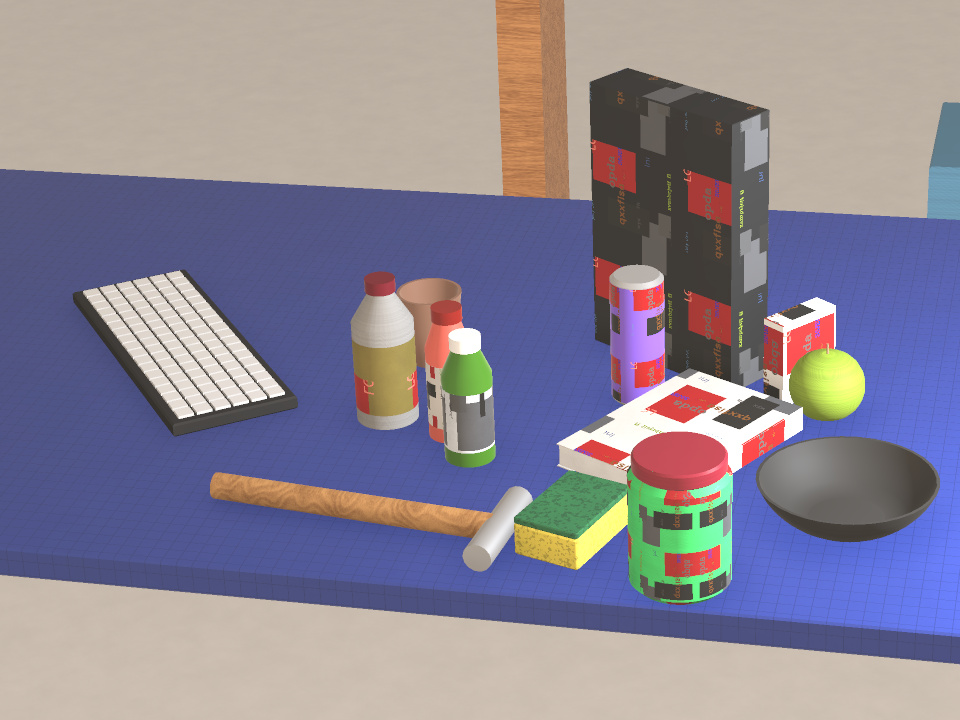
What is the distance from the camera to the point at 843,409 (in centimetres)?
238.6

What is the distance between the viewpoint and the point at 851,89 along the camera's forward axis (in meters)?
5.832

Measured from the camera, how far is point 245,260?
9.265ft

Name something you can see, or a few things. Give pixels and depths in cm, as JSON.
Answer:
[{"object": "book", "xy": [686, 410], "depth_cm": 239.6}, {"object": "bowl", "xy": [847, 487], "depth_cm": 228.3}]

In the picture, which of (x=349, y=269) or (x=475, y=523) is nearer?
(x=475, y=523)

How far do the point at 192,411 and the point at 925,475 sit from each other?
71.7 centimetres

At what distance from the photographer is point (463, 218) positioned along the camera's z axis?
9.541 ft

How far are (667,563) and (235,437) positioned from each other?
1.729 feet

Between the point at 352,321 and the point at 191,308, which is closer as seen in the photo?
the point at 352,321

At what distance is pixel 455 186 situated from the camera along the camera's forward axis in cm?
539.1

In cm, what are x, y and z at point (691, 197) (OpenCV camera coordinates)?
(20.6, -15.8, 242.3)

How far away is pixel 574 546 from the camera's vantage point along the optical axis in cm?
217.2

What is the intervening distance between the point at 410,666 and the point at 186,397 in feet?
4.262

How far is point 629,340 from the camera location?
2424 millimetres

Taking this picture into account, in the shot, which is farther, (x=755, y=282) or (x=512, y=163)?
(x=512, y=163)

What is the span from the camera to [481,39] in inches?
246.69

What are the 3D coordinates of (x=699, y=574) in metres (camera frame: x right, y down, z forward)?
(0.186, 0.181, 2.108)

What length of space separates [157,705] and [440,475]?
1.411 metres
